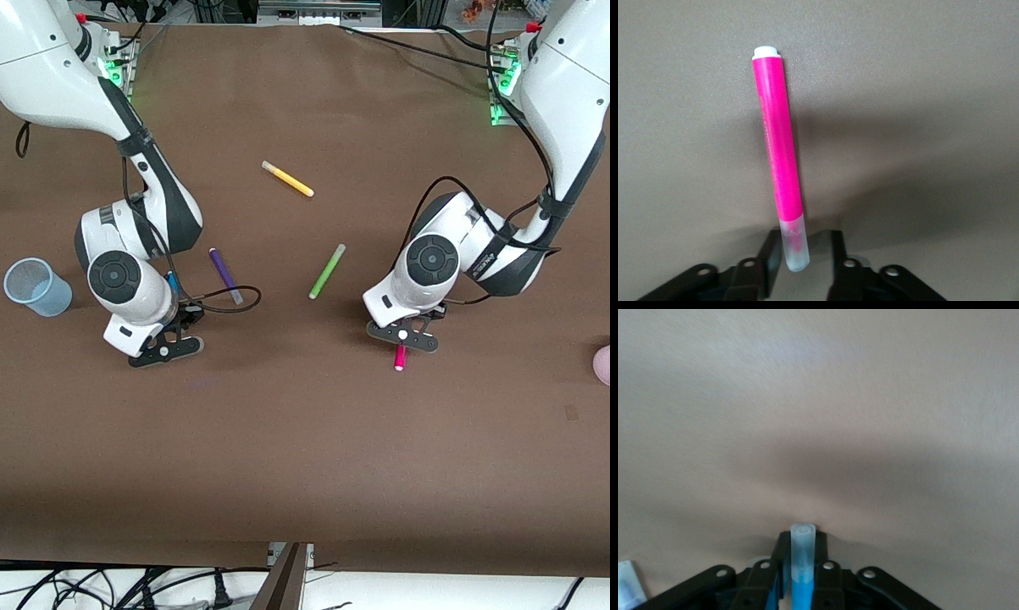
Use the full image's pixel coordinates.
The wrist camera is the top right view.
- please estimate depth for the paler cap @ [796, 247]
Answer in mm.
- 149 mm
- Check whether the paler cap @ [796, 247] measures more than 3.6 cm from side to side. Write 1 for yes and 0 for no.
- 0
